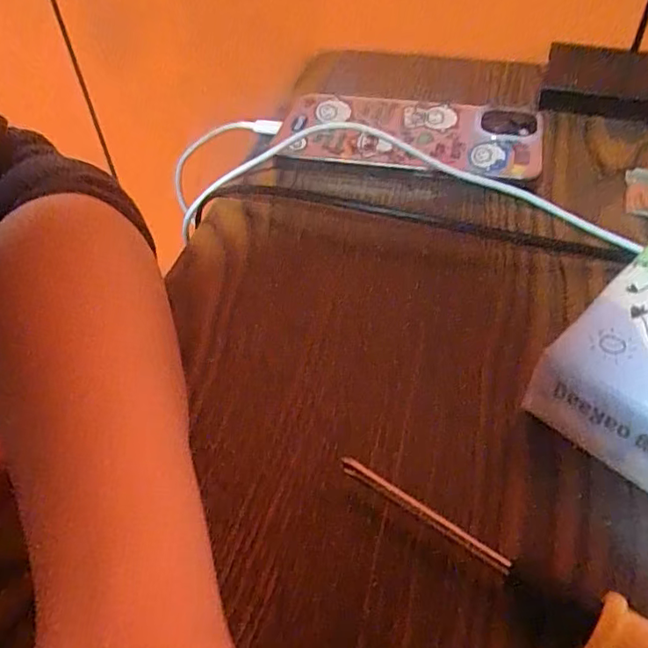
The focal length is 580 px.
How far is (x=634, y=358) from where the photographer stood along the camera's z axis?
169 millimetres

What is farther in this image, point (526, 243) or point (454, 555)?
point (526, 243)

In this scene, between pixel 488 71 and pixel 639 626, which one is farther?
pixel 488 71

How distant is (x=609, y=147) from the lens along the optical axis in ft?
1.005

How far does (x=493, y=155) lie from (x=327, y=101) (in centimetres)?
10.1

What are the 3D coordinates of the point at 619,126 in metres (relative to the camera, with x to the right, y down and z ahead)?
(0.159, -0.106, 0.310)

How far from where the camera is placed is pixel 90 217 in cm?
21.0

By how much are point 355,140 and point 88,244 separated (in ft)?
0.487

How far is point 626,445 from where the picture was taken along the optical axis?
17.3 cm

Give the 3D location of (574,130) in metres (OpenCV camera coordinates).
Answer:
(0.137, -0.106, 0.314)

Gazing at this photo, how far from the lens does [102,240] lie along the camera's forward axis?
21.7 centimetres

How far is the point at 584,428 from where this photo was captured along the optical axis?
7.14 inches

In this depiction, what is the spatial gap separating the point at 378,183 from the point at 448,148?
0.039 metres

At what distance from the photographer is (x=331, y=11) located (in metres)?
0.308

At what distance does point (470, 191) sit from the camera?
11.16 inches

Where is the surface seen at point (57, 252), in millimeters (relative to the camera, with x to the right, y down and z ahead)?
(-98, -26, 213)

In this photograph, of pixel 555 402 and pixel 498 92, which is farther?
pixel 498 92

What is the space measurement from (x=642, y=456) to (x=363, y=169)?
193 millimetres

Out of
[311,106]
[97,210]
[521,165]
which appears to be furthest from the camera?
[311,106]

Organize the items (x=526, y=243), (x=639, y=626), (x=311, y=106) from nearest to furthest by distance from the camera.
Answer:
(x=639, y=626) → (x=526, y=243) → (x=311, y=106)

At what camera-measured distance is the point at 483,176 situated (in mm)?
277

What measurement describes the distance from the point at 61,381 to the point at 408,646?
173 millimetres

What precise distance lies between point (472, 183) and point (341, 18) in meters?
0.128
